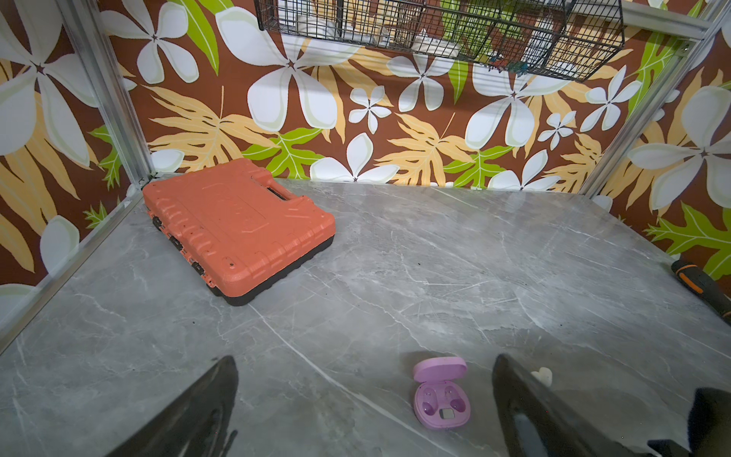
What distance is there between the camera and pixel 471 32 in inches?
18.80

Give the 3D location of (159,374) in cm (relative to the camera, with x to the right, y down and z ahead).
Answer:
(-21.5, 14.6, 26.9)

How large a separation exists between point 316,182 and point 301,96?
0.172 meters

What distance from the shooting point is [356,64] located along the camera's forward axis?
20.43 inches

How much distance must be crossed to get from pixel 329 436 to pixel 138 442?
24.1 centimetres

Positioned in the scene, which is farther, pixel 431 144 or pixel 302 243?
pixel 431 144

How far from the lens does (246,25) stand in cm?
45.9

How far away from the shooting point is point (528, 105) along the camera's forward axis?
2.038 ft

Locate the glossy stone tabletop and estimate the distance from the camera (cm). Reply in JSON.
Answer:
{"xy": [434, 258], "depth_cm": 46.5}

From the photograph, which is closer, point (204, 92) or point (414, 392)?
point (414, 392)

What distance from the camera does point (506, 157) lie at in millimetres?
696

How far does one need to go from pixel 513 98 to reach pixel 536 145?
16.1 cm

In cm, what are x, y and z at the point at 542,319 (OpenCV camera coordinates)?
(27.5, 13.4, 39.3)

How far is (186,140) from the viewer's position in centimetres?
55.6

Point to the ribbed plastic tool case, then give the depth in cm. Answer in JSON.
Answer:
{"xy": [237, 233], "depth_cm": 36.1}

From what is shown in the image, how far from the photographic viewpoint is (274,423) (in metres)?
0.251

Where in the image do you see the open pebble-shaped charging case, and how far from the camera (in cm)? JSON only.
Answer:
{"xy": [440, 398], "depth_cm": 26.9}

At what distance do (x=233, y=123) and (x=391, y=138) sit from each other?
1.158 ft

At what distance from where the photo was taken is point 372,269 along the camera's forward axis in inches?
16.69
